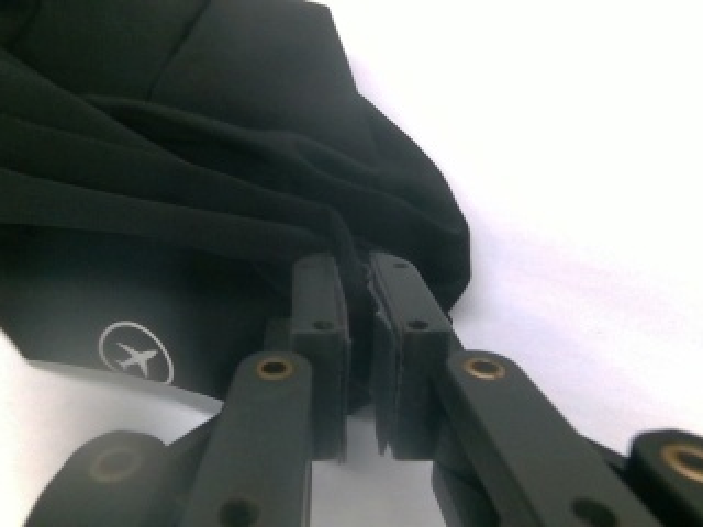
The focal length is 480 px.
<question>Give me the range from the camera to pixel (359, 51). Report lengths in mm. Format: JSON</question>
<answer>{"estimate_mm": 235}</answer>
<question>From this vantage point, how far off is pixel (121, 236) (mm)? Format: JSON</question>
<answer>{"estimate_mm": 125}</answer>
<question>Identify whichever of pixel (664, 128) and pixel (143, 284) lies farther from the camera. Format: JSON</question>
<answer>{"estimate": "pixel (664, 128)"}</answer>
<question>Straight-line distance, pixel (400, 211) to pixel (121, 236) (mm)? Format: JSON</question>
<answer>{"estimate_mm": 77}</answer>
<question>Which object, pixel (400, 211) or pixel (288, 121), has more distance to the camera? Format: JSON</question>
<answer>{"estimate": "pixel (288, 121)"}</answer>
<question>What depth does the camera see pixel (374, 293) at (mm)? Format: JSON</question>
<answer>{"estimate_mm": 93}</answer>
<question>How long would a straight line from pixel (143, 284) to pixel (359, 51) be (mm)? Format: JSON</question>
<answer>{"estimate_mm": 168}</answer>
